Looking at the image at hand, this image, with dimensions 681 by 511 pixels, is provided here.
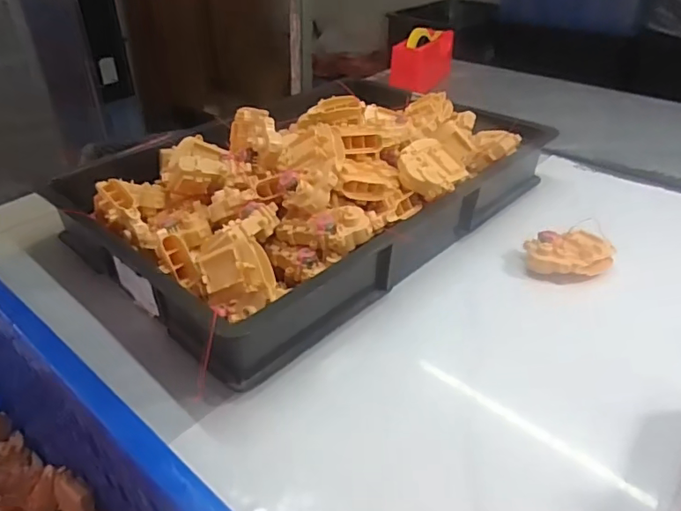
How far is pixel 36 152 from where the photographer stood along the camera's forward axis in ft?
5.376

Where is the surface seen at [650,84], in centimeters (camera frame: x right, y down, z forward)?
(115.1, -63.7, 205.2)

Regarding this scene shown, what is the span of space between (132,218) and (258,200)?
0.439ft

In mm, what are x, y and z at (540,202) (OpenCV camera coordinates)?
(291, -78, 798)

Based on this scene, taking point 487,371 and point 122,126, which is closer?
point 487,371

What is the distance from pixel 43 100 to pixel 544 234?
1.558 metres

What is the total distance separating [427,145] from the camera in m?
0.651

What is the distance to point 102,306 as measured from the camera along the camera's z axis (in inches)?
23.19

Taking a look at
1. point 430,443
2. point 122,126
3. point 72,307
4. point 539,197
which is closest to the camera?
point 430,443

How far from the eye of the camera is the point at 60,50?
1.566 meters

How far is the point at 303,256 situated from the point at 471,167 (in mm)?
306

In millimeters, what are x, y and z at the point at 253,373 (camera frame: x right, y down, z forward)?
(-83, 113, 509)

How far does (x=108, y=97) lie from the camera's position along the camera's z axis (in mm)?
2063

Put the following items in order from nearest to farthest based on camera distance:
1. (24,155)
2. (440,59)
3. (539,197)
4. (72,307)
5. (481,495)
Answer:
(481,495), (72,307), (539,197), (440,59), (24,155)

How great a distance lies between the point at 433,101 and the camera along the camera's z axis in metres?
0.713

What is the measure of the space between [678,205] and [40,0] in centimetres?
163.2

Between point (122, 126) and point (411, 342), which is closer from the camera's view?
point (411, 342)

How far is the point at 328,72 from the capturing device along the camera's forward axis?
95.99 inches

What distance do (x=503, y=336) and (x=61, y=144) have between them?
1.585 meters

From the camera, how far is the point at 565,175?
853 millimetres

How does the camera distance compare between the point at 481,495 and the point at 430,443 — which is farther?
the point at 430,443

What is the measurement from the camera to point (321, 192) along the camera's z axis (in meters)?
0.552

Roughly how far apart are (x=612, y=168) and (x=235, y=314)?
68.5 cm
